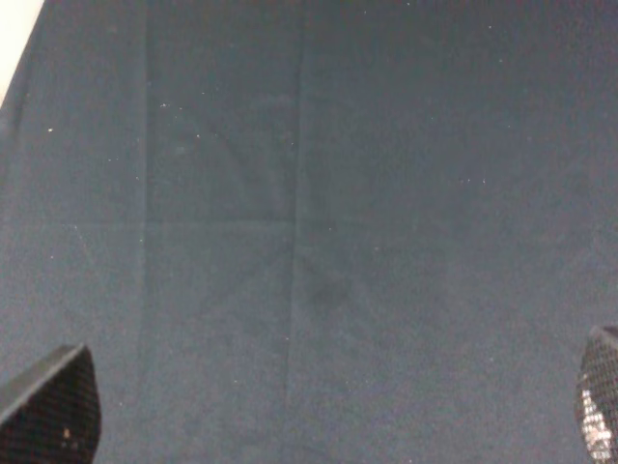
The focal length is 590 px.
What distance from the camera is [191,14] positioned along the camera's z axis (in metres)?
0.494

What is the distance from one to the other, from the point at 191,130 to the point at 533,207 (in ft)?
0.813

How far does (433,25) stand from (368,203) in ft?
0.607

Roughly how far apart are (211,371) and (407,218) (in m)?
0.161

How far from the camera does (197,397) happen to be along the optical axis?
1.108ft

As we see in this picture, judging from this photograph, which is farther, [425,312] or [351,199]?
[351,199]

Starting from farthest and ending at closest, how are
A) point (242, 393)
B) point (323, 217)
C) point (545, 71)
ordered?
point (545, 71) > point (323, 217) > point (242, 393)

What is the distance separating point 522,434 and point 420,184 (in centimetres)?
17.2

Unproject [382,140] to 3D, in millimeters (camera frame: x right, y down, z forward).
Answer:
(55, -65, 430)

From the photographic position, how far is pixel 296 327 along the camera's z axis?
0.358 m

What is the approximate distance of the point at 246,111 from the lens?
1.456ft

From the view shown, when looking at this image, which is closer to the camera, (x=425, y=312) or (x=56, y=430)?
(x=56, y=430)

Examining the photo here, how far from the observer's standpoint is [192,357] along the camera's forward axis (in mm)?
349

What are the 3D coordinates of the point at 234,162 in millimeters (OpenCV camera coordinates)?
(-53, -47, 420)

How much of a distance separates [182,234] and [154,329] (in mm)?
67

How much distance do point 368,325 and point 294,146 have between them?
0.476 feet

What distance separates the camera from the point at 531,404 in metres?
0.336

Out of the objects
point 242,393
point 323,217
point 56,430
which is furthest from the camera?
point 323,217

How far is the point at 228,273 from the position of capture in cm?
37.6

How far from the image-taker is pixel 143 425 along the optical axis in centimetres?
33.1

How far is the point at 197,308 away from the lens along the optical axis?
1.195ft

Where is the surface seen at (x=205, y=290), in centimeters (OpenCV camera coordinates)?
(-6.5, 3.9, 37.0)

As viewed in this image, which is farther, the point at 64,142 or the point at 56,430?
the point at 64,142
